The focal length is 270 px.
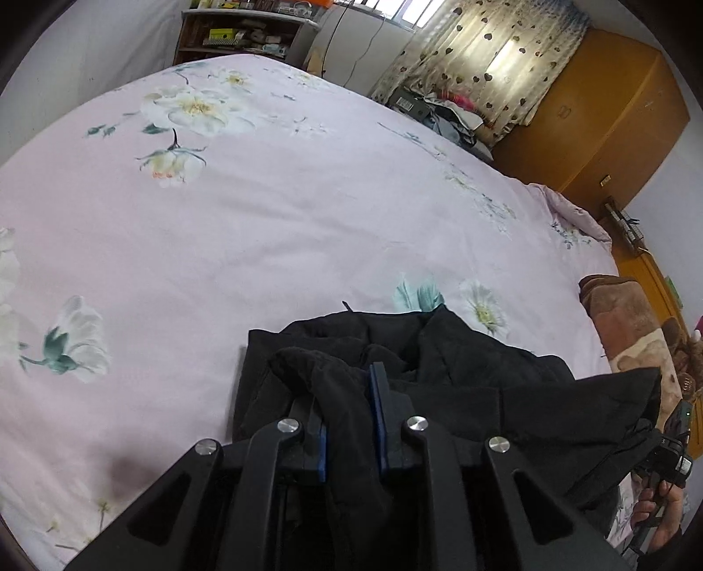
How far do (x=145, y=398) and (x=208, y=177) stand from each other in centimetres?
22.8

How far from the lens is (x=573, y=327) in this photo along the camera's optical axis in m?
0.49

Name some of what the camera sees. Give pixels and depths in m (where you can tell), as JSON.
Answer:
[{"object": "black padded jacket", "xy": [462, 374]}, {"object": "pink floral bed sheet", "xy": [286, 219], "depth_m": 0.267}, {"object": "brown patterned blanket", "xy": [633, 333]}, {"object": "cluttered shelf", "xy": [237, 34]}]

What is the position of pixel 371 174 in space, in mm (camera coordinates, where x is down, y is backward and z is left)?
(-206, -401, -39)

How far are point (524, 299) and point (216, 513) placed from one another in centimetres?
52.7

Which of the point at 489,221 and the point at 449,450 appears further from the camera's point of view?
the point at 489,221

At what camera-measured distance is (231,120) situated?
1.034ft

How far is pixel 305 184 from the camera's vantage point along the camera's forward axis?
0.31 meters

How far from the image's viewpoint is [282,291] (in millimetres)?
225

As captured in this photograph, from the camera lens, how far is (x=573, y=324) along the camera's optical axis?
0.50 metres

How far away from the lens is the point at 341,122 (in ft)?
1.60

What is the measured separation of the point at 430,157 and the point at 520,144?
1.34 metres

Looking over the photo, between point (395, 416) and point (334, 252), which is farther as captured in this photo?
point (334, 252)

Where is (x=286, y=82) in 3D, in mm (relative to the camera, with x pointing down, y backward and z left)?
(-591, -536, 165)

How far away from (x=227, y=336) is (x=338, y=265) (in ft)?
0.43

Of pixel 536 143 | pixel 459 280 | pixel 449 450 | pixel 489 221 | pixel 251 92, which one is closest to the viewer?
pixel 449 450

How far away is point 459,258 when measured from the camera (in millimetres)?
384

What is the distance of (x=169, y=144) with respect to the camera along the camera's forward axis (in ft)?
0.76
